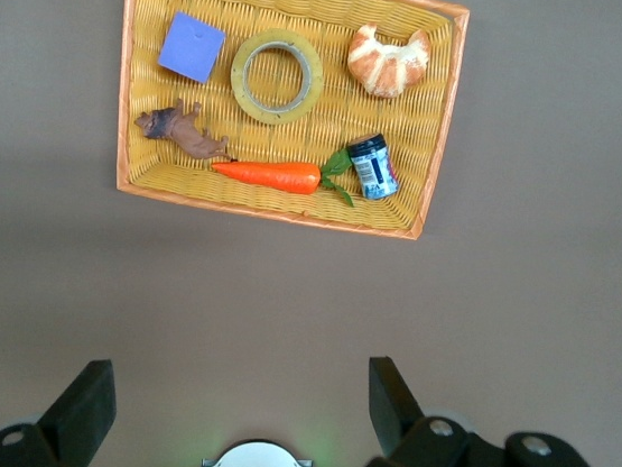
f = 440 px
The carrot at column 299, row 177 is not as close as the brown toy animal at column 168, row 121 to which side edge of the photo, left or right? left
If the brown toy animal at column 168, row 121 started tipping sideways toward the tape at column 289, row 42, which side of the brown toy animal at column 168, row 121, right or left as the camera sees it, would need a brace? right
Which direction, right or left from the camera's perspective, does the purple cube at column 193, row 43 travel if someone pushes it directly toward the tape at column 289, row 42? right
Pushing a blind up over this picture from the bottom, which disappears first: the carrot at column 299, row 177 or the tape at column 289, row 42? the carrot
